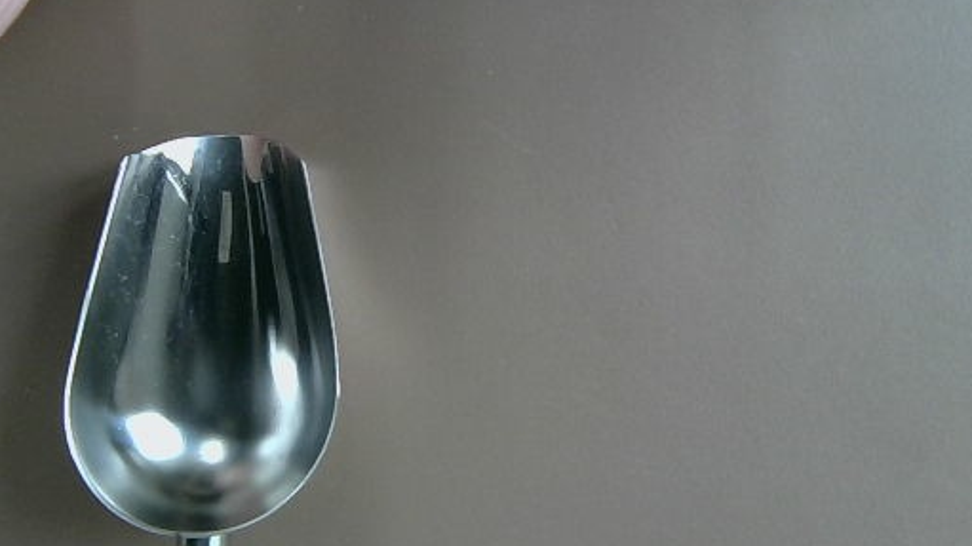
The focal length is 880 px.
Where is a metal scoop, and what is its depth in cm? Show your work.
Position in the image: (202, 343)
Edge pixels: (65, 390), (326, 443)
Size in pixels = √((326 - 65)² + (443 - 390)²) = 266 px
Real size ≈ 9.5 cm
Distance from the camera = focal length × real size / size in pixels = 880 × 9.5 / 266 = 31.4 cm
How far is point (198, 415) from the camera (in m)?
0.33
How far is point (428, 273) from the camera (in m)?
0.35
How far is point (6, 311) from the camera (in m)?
0.35
